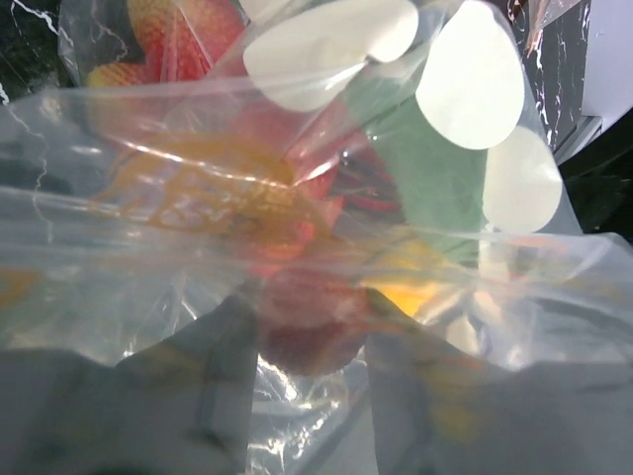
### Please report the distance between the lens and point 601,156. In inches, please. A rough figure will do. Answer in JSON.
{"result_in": 7}

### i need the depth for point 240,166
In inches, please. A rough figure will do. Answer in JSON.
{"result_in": 6}

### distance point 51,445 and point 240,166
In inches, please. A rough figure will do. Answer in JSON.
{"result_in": 5}

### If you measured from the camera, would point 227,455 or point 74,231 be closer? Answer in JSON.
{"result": "point 227,455"}

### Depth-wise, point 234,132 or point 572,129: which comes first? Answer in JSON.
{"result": "point 234,132"}

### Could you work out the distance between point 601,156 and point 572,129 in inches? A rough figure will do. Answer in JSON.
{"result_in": 16}

